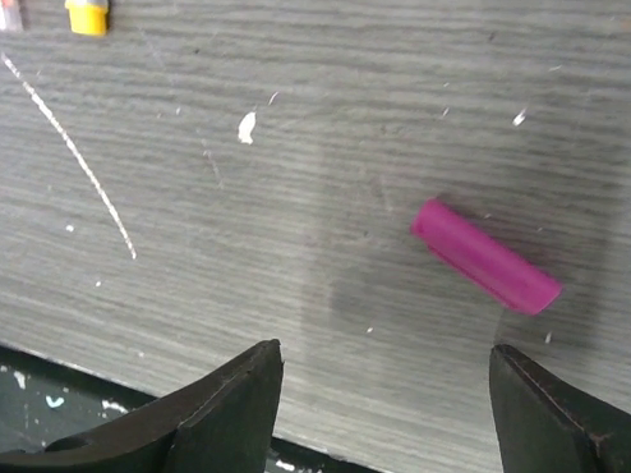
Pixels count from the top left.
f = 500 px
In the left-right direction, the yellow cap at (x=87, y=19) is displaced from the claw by 3.4 in left.
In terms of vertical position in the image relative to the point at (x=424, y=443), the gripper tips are further up.
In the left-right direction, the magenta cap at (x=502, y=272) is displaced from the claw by 1.2 in right.
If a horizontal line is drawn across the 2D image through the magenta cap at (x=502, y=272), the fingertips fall below it.
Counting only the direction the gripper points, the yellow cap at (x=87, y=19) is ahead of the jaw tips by 2.8 in.
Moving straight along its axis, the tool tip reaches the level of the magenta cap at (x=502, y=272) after 0.3 in.
